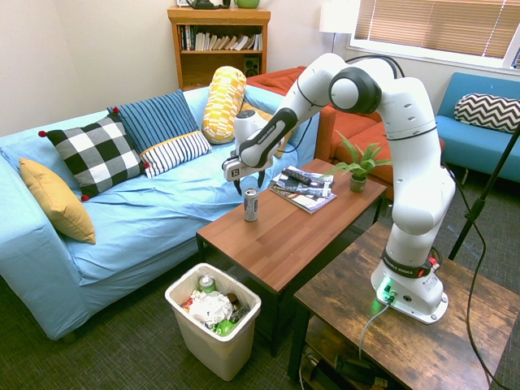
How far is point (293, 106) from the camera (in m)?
0.883
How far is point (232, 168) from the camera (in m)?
1.172
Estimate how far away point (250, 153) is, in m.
0.999
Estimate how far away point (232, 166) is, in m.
1.167
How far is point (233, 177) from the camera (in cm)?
120.1
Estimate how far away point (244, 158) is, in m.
1.022
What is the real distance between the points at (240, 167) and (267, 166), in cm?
11.7
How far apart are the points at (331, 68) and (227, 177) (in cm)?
55.1
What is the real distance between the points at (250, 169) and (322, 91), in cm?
46.8
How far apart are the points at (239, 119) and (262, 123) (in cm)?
7.6
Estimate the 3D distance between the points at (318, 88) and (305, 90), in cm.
3.8
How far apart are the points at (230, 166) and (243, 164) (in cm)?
5.3
